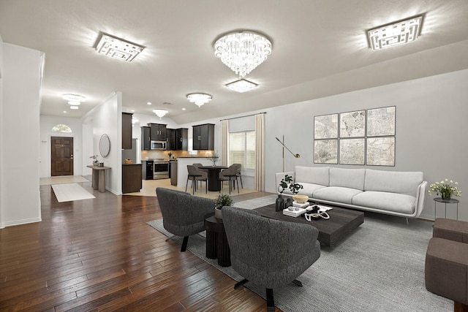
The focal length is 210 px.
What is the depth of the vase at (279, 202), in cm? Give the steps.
Edges: (280, 194), (280, 211)
True size ≈ 29.7 cm
Size in pixels = 211 - 194 = 17 px
Depth = focal length × true size / size in pixels = 210 × 29.7 / 17 = 366.9 cm
